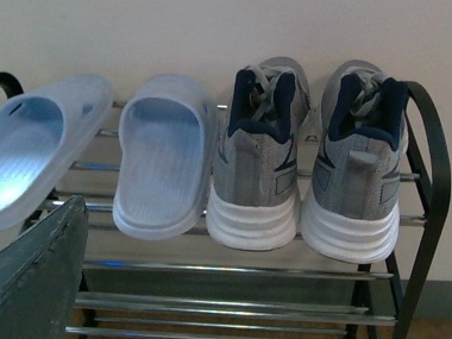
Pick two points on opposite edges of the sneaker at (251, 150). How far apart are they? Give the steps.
Real size ≈ 6.8 cm
Edge pixels: (217, 146), (295, 157)
Size in pixels = √((295 - 217)² + (157 - 146)²) = 79 px
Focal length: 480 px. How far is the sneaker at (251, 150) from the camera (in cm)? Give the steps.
Depth = focal length × real size / size in pixels = 480 × 6.8 / 79 = 41.3 cm
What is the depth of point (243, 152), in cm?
38.9
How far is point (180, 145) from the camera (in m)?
0.50
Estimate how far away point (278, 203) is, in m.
0.41
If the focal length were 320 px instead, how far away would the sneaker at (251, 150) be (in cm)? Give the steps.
Depth = focal length × real size / size in pixels = 320 × 6.8 / 79 = 27.5 cm
